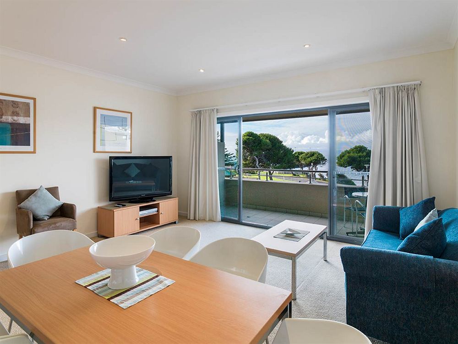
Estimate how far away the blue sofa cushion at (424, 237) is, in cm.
185.1
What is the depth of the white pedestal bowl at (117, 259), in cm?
133.9
